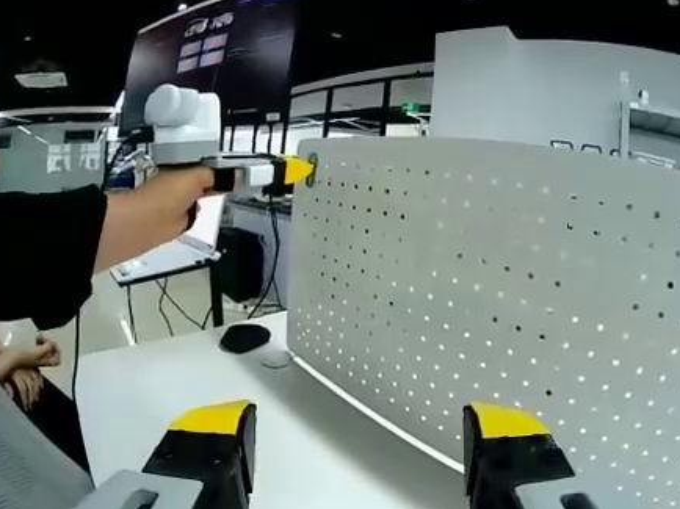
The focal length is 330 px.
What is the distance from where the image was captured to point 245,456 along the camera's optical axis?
8.1 cm

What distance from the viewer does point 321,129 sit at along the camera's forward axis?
15.574 feet

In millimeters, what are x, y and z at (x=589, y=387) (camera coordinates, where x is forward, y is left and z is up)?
(213, -219, -119)

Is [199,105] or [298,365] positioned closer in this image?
[199,105]

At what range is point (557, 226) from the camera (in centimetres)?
23.5

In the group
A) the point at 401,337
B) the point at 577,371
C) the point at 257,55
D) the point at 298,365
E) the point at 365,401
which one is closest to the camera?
the point at 577,371

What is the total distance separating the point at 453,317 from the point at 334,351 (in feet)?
0.691

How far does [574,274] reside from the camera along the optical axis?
22.6 centimetres

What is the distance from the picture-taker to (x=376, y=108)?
4.099m

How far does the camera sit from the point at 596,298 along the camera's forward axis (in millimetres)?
211

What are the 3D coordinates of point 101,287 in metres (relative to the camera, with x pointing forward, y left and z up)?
(2.510, 2.246, -0.314)

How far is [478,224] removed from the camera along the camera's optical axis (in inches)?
11.50

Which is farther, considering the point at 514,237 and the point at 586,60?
the point at 586,60

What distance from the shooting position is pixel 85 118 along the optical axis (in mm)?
3855

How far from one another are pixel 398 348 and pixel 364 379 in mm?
86

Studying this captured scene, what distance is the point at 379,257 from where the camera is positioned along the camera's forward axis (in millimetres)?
390

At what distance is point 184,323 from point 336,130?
3524 mm

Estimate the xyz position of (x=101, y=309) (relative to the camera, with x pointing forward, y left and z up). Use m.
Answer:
(2.155, 1.945, -0.449)

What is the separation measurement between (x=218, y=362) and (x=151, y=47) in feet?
2.860

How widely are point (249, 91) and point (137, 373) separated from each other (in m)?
0.567

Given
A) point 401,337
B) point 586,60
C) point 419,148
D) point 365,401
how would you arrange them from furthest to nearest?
point 586,60 → point 365,401 → point 401,337 → point 419,148

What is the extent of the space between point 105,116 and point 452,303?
5.919 metres

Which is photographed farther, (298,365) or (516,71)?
(516,71)
